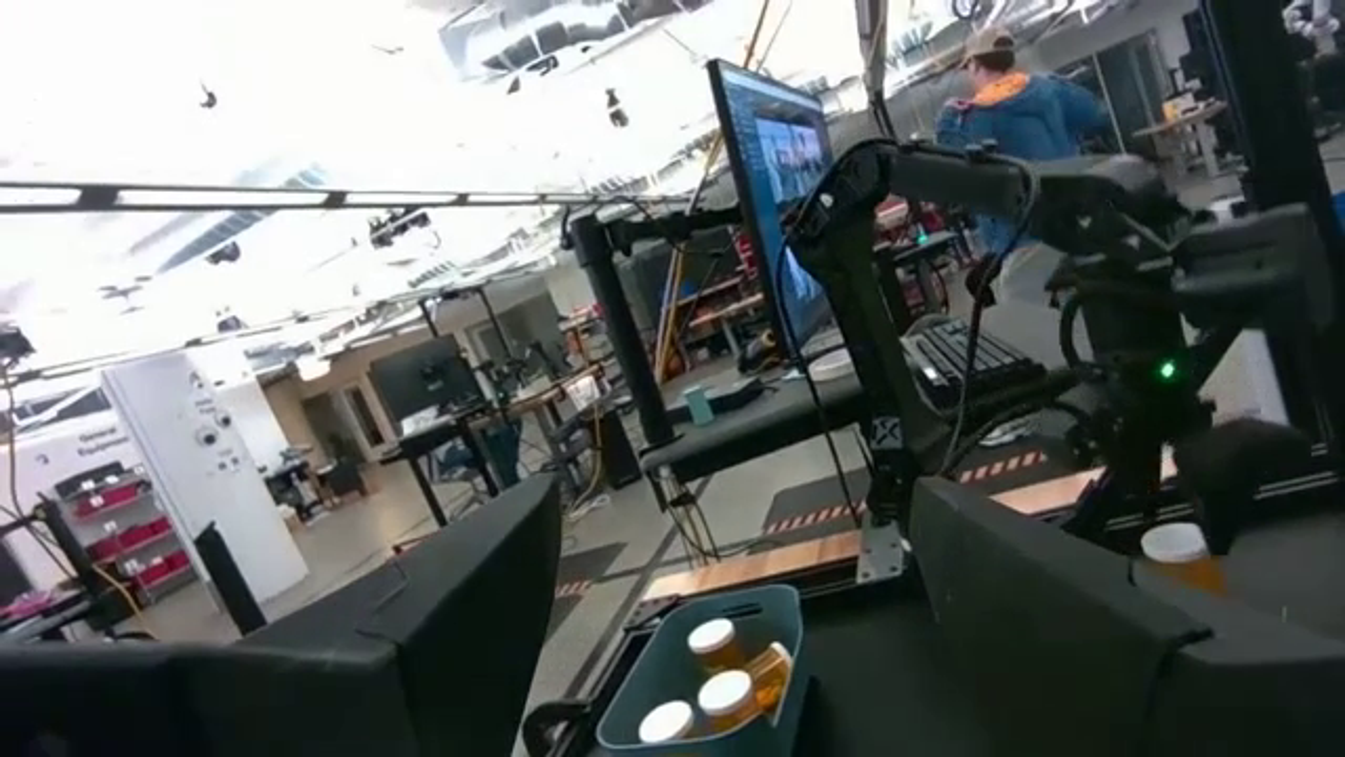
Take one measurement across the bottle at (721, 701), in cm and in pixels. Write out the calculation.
Actual size ~ 4.2 cm
Edges: (702, 711), (752, 688)
Apparent size = sqrt((752 - 702)**2 + (711 - 688)**2) = 55 px
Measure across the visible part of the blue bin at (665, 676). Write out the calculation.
Actual size ~ 15.9 cm
Edges: (631, 670), (808, 670)
Apparent size = 808 - 631 = 177 px
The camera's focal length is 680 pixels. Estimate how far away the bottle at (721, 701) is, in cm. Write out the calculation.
Distance from the camera = focal length * actual size / apparent size = 680 * 4.2 / 55 = 51.9 cm
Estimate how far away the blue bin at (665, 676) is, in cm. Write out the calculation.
Distance from the camera = focal length * actual size / apparent size = 680 * 15.9 / 177 = 61.1 cm
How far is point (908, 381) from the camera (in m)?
0.667
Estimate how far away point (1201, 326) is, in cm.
44.4
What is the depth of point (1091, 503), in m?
0.637
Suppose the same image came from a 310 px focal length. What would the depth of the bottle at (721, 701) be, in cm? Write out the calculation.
Distance from the camera = focal length * actual size / apparent size = 310 * 4.2 / 55 = 23.7 cm
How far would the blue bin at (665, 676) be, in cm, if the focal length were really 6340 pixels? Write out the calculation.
Distance from the camera = focal length * actual size / apparent size = 6340 * 15.9 / 177 = 569.5 cm
